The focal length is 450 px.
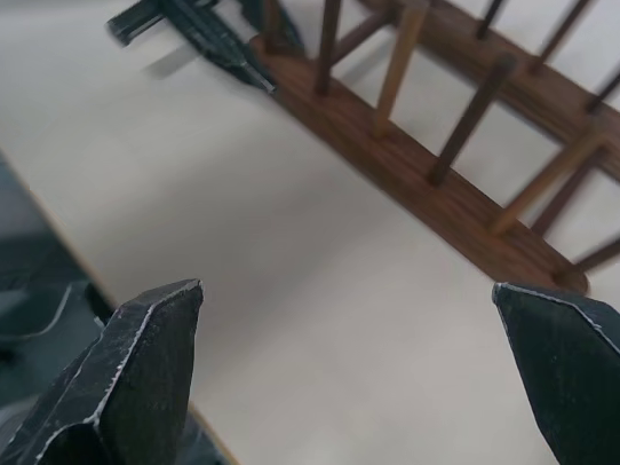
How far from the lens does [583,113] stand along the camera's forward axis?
26.2 cm

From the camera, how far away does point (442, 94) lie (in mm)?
283

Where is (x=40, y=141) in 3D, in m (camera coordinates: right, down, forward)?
(-0.147, -0.050, 0.248)

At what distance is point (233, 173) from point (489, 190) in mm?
143

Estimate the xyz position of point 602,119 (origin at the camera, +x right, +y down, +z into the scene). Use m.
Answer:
(0.171, -0.066, 0.261)

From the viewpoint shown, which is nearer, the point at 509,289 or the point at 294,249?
the point at 509,289

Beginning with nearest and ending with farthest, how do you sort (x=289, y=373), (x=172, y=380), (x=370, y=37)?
(x=172, y=380)
(x=289, y=373)
(x=370, y=37)

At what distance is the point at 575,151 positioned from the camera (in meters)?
0.179

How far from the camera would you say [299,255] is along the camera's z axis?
0.754 feet

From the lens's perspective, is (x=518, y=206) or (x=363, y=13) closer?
(x=518, y=206)

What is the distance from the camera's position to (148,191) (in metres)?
0.239

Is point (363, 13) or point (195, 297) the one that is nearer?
point (195, 297)

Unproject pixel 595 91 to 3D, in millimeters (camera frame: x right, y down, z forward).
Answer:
(187, -92, 292)

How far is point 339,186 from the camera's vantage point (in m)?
0.250

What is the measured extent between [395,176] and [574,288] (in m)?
0.103

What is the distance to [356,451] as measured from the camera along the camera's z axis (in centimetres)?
19.2

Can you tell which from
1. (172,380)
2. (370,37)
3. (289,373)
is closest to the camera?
(172,380)

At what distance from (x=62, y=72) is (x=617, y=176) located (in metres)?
0.333

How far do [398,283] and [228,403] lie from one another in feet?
0.328

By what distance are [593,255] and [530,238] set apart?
0.030 metres

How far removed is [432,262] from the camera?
235 millimetres

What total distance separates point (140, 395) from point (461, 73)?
28.6 cm

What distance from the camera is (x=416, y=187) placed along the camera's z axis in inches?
9.11
